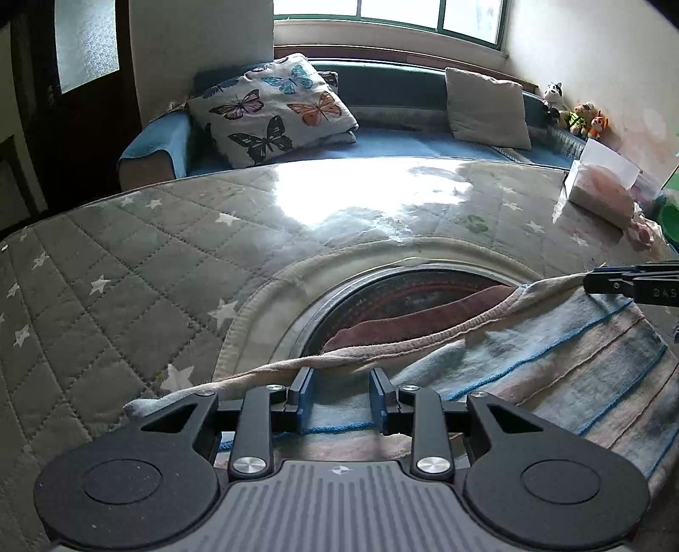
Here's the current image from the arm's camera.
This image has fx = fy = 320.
Is it the spot at <103, 247> or the butterfly pillow at pixel <271, 111> that's farther from the camera?
It would be the butterfly pillow at pixel <271, 111>.
For this image, is the camera closer to the dark red cloth at pixel <424, 322> or not, when compared with the beige cushion at pixel <487, 108>? Answer yes or no.
yes
Calculate the distance from the spot at <124, 285> to the butterfly pillow at pixel <271, 111>. In inches, please. Round it.
I get 46 in.
What depth does the camera see the spot at <323, 150> at (inches)? Round it.
I'd estimate 49 in.
What's the distance to the striped cloth at pixel <564, 374> from the camera position (inches)? Round it.
I'd estimate 7 in.
